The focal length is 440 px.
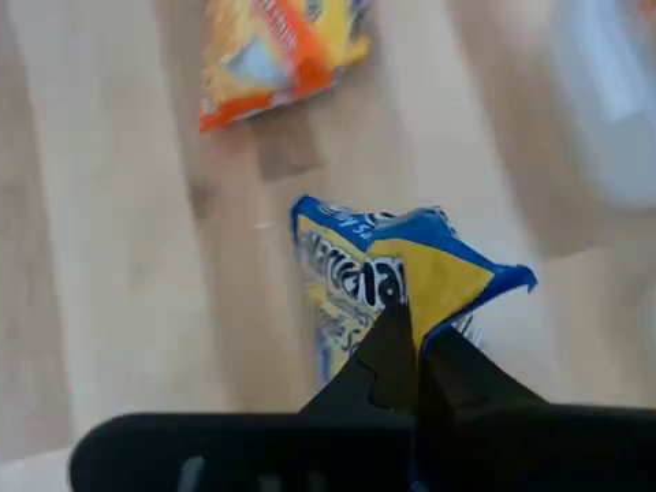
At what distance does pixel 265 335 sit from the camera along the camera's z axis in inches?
9.48

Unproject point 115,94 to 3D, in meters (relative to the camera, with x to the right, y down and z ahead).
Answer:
(-0.132, -0.094, 0.284)

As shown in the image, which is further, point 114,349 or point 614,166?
point 114,349

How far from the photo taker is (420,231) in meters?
0.11

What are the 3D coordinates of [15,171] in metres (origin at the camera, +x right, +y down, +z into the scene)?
(-0.193, -0.046, 0.284)

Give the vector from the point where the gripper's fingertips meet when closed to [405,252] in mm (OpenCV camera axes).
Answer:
(1, -18, 3)

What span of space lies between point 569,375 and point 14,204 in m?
0.33

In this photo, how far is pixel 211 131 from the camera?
269 mm

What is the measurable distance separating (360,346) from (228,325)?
17.7cm

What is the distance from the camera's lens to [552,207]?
0.749ft

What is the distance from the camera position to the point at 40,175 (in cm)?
28.1

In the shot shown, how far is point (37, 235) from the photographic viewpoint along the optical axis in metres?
0.27

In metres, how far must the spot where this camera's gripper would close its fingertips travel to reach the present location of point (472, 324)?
0.13

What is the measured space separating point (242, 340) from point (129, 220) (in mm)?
100

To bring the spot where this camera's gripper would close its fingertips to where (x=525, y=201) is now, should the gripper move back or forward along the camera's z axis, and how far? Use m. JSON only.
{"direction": "forward", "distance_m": 0.123}

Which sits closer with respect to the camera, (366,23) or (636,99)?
(636,99)

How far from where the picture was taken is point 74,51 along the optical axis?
0.29 metres

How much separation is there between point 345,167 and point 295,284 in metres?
0.07

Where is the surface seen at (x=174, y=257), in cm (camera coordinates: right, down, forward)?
(-8.7, 0.7, 25.8)

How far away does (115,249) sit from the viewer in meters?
0.27

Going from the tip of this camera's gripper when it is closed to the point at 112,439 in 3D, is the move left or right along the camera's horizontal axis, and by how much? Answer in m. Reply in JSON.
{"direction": "left", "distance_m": 0.036}

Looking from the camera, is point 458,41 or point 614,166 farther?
point 458,41

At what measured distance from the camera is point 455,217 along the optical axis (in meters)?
0.24

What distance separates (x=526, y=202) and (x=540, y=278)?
4.1 centimetres
